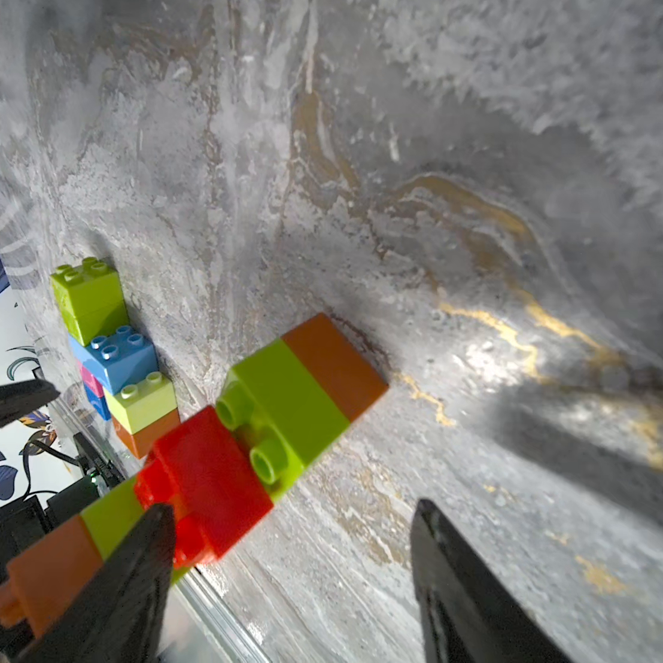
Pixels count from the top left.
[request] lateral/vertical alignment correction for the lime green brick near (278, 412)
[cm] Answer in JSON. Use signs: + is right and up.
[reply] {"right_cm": -0.5, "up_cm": 1.7}
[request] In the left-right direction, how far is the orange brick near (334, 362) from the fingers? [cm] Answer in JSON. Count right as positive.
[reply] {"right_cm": 1.0}
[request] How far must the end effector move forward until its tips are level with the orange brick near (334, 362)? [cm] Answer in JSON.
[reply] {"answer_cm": 3.6}
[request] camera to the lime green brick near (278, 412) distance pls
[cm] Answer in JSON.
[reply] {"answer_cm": 10.3}
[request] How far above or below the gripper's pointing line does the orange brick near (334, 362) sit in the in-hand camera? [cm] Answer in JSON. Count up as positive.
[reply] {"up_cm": 1.8}
